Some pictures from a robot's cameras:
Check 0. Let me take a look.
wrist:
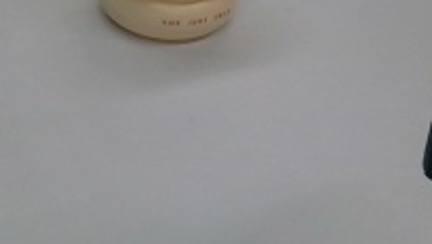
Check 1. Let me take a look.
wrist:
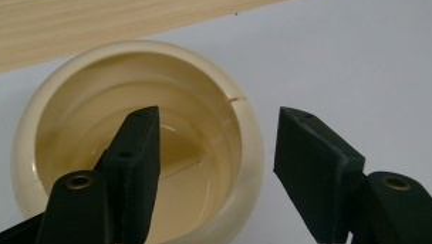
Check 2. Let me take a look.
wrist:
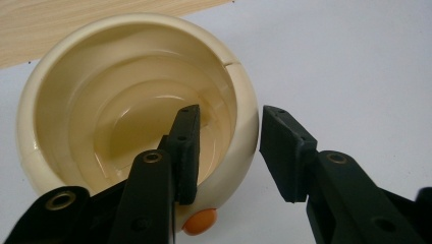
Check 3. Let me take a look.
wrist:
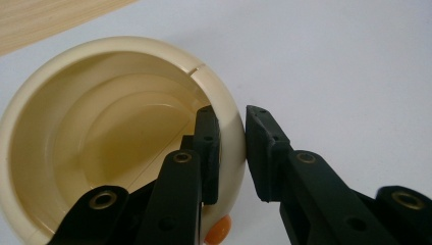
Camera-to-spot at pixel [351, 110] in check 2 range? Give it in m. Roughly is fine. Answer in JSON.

{"estimate_m": 0.21}

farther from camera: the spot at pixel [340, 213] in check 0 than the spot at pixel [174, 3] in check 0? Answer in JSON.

{"estimate": false}

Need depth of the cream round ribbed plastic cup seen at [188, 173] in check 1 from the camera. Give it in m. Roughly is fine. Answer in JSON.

{"estimate_m": 0.21}

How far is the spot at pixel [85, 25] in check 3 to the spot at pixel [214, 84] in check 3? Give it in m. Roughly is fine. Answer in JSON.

{"estimate_m": 0.17}

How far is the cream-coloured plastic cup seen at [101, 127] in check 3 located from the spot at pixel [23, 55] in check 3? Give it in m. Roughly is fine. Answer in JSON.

{"estimate_m": 0.11}

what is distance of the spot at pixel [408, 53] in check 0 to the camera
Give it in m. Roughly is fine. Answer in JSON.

{"estimate_m": 0.36}

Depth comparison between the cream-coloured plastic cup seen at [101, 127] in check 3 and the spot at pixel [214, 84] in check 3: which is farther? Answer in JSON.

{"estimate": "cream-coloured plastic cup seen at [101, 127] in check 3"}

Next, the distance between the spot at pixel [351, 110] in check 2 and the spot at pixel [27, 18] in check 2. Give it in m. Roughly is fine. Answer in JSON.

{"estimate_m": 0.33}

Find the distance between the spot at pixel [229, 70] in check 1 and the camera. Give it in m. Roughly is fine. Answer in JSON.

{"estimate_m": 0.25}

